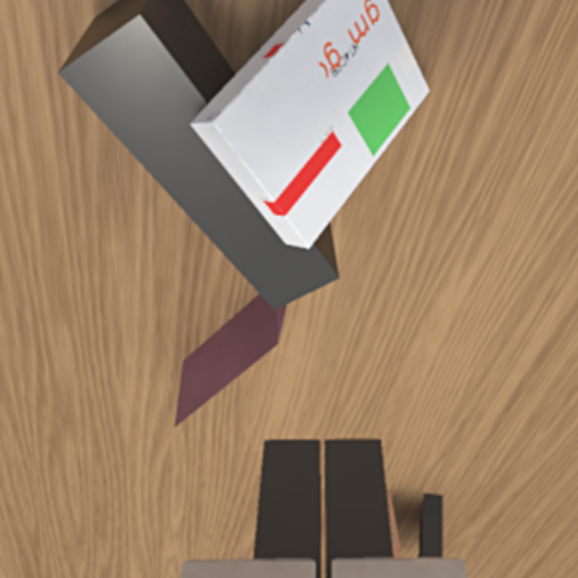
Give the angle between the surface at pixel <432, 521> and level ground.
90 degrees
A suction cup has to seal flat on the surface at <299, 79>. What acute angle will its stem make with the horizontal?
46 degrees
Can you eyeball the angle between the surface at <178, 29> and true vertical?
0 degrees
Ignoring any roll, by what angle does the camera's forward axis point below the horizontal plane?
49 degrees
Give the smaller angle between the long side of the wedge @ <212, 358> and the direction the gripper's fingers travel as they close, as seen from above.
45 degrees
